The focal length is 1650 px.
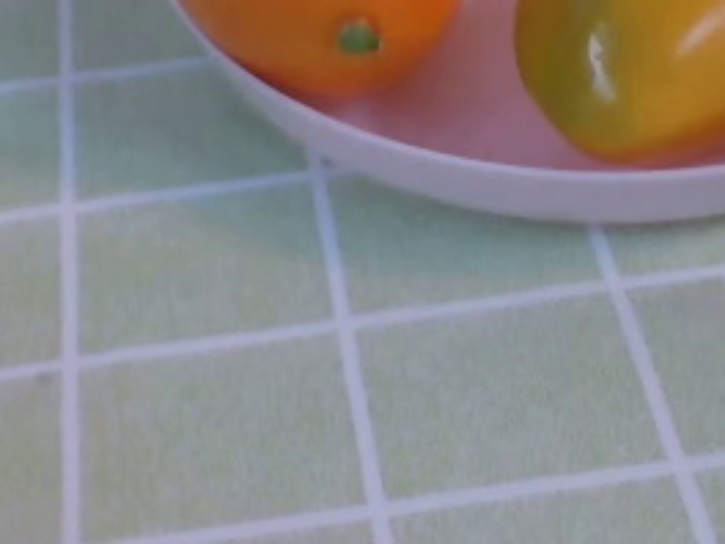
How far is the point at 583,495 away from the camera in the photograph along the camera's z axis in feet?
0.851

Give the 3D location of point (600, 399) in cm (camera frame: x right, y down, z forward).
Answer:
(3.8, 2.1, 27.2)

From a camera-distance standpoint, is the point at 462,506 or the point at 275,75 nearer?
the point at 462,506

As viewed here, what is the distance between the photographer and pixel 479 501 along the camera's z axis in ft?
0.854

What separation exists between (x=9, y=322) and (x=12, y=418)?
0.022m

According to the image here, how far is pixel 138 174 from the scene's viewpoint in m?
0.318

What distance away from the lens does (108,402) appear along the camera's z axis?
27.9 cm

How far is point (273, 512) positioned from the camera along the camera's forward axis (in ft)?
0.858

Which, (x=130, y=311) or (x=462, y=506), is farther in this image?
(x=130, y=311)

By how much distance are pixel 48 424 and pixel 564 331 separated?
0.088 m

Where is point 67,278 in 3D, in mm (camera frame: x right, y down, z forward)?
(-53, 1, 300)

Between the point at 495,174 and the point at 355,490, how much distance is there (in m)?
0.058

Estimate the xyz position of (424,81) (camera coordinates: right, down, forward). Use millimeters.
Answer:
(12, -38, 327)

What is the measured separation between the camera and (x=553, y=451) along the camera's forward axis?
265mm

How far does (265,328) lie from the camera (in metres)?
0.288

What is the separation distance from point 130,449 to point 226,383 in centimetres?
2.0

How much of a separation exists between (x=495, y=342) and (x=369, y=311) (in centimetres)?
2.3

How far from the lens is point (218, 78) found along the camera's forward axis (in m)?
0.336

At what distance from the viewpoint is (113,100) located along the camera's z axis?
1.095ft

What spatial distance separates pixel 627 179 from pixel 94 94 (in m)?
0.117
